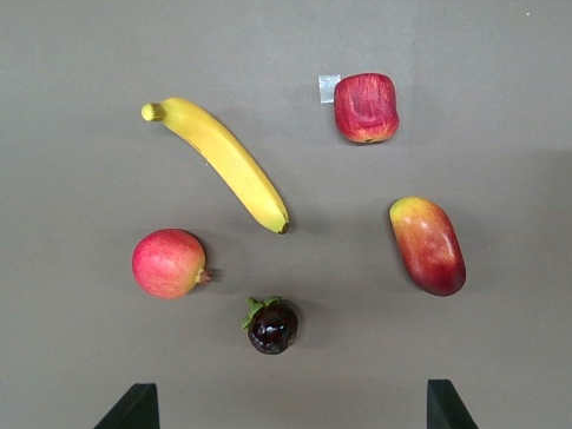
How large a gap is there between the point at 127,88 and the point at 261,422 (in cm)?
44.6

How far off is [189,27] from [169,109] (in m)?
0.106

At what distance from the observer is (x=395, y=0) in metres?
0.486

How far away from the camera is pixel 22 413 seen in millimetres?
635

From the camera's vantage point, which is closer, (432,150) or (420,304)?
(432,150)

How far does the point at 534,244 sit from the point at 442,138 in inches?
6.64

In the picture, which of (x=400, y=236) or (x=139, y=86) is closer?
(x=400, y=236)

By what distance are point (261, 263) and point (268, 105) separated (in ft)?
0.612

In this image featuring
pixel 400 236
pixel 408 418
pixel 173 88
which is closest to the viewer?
pixel 400 236

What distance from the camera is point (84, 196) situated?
0.567m

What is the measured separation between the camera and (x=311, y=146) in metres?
0.526

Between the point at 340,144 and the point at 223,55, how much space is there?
0.163m

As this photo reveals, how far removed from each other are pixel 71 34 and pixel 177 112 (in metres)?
0.167

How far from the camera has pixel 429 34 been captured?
1.601 feet

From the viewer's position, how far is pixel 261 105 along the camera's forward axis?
0.523 m

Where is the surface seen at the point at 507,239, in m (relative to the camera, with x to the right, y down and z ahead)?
(0.262, 0.030, 0.519)

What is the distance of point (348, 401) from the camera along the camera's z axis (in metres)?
0.580

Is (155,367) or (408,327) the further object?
(155,367)

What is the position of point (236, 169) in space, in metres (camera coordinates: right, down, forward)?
(-0.053, -0.049, 0.507)

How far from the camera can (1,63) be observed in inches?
21.54

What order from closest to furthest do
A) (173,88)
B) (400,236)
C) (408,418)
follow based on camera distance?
(400,236)
(173,88)
(408,418)

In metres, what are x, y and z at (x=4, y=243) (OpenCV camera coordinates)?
(-0.346, 0.036, 0.590)

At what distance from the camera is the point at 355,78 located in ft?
1.501
